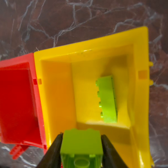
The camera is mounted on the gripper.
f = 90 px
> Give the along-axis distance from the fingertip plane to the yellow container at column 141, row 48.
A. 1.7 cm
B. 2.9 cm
A.
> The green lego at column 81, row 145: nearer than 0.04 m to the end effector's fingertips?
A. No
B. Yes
B.
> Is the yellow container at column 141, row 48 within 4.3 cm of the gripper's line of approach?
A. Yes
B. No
B.
